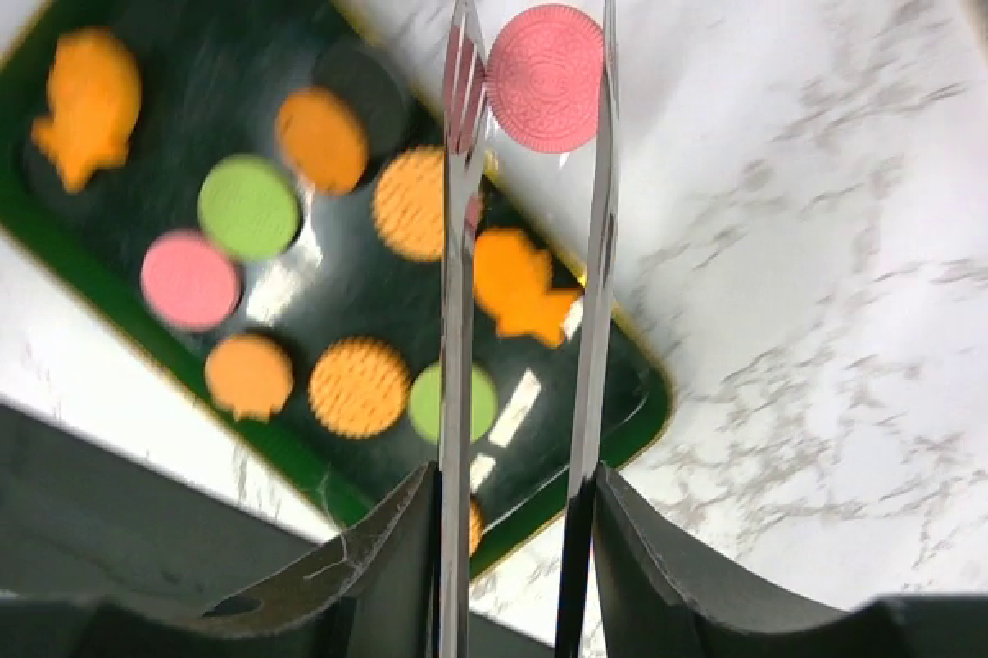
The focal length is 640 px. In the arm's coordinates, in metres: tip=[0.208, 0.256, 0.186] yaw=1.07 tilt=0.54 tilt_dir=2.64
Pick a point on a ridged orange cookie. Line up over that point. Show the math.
Ridged orange cookie: pixel (359, 387)
Where the gripper would land: (515, 329)
Offset right in the image ≈ -0.076 m
Offset up in the image ≈ -0.029 m
Image right, in the arm's axes = (cos(yaw), sin(yaw)) = (cos(1.07), sin(1.07)) = (0.480, 0.877)
Image up, in the arm's axes = (-sin(yaw), cos(yaw)) = (-0.877, 0.480)
Move = offset right × image right + offset up × image up = -0.076 × (0.480, 0.877) + (-0.029) × (-0.877, 0.480) = (-0.011, -0.081) m
Target = tip + move = (0.208, 0.256) + (-0.011, -0.081) = (0.197, 0.175) m
Length of the move = √((-0.011)² + (-0.081)²) = 0.082 m
Lined up already (within 0.02 m)? 0.082 ≥ 0.02, so no
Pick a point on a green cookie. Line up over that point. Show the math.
Green cookie: pixel (249, 207)
Where the gripper would land: (515, 329)
Offset right in the image ≈ -0.120 m
Offset up in the image ≈ 0.055 m
Image right, in the arm's axes = (cos(yaw), sin(yaw)) = (cos(1.07), sin(1.07)) = (0.480, 0.877)
Image up, in the arm's axes = (-sin(yaw), cos(yaw)) = (-0.877, 0.480)
Move = offset right × image right + offset up × image up = -0.120 × (0.480, 0.877) + 0.055 × (-0.877, 0.480) = (-0.106, -0.079) m
Target = tip + move = (0.208, 0.256) + (-0.106, -0.079) = (0.102, 0.177) m
Length of the move = √((-0.106)² + (-0.079)²) = 0.132 m
Lined up already (within 0.02 m)? 0.132 ≥ 0.02, so no
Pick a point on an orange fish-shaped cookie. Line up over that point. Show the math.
Orange fish-shaped cookie: pixel (86, 102)
Where the gripper would land: (515, 329)
Offset right in the image ≈ -0.180 m
Offset up in the image ≈ 0.099 m
Image right, in the arm's axes = (cos(yaw), sin(yaw)) = (cos(1.07), sin(1.07)) = (0.480, 0.877)
Image up, in the arm's axes = (-sin(yaw), cos(yaw)) = (-0.877, 0.480)
Move = offset right × image right + offset up × image up = -0.180 × (0.480, 0.877) + 0.099 × (-0.877, 0.480) = (-0.173, -0.110) m
Target = tip + move = (0.208, 0.256) + (-0.173, -0.110) = (0.035, 0.146) m
Length of the move = √((-0.173)² + (-0.110)²) = 0.205 m
Lined up already (within 0.02 m)? 0.205 ≥ 0.02, so no
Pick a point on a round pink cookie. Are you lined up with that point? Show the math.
Round pink cookie: pixel (546, 77)
Where the gripper would land: (515, 329)
Offset right in the image ≈ 0.010 m
Offset up in the image ≈ 0.097 m
Image right, in the arm's axes = (cos(yaw), sin(yaw)) = (cos(1.07), sin(1.07)) = (0.480, 0.877)
Image up, in the arm's axes = (-sin(yaw), cos(yaw)) = (-0.877, 0.480)
Move = offset right × image right + offset up × image up = 0.010 × (0.480, 0.877) + 0.097 × (-0.877, 0.480) = (-0.080, 0.055) m
Target = tip + move = (0.208, 0.256) + (-0.080, 0.055) = (0.128, 0.311) m
Length of the move = √((-0.080)² + 0.055²) = 0.097 m
Lined up (within 0.02 m)? 0.097 ≥ 0.02, so no
